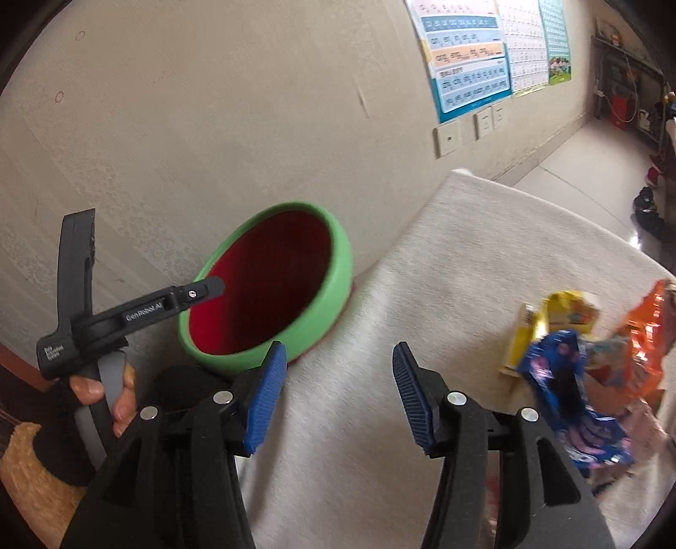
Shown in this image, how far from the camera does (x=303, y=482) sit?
17.6 centimetres

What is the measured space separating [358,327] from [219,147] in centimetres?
35.9

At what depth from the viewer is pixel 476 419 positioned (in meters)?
0.06

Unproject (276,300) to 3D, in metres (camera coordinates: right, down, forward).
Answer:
(-0.114, 0.028, 0.470)

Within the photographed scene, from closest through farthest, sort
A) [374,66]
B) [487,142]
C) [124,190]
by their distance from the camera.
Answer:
[124,190], [374,66], [487,142]

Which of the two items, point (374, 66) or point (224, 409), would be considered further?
point (374, 66)

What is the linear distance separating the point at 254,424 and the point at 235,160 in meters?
0.43

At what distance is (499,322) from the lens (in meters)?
0.20

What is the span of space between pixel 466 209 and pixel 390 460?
27.8cm

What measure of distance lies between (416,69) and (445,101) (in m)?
0.12

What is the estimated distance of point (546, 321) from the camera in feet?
0.48

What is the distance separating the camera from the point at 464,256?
9.64 inches

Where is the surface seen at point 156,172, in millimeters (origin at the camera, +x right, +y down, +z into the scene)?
(-300, -184, 319)

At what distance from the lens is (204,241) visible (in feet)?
1.47

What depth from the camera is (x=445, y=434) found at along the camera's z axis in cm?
6.4

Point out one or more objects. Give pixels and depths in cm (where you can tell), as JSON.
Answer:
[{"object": "yellow packet", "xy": [549, 317], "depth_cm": 15.3}, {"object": "white cloth", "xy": [464, 262], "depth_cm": 24.1}, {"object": "blue bag", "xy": [566, 406]}, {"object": "orange bag", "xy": [646, 338]}]

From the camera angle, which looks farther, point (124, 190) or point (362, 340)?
point (124, 190)

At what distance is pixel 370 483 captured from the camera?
16.2cm
